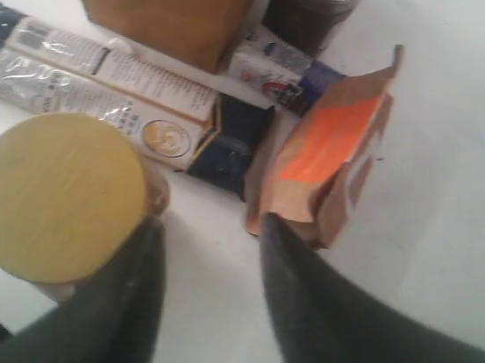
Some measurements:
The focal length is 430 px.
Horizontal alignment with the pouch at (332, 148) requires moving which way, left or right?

right

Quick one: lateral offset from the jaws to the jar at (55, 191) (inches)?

3 to the left

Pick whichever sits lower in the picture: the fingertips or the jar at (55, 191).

the fingertips

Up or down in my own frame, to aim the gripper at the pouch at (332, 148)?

down

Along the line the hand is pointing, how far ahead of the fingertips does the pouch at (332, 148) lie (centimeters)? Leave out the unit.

14

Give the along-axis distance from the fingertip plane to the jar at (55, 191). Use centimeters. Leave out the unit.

11

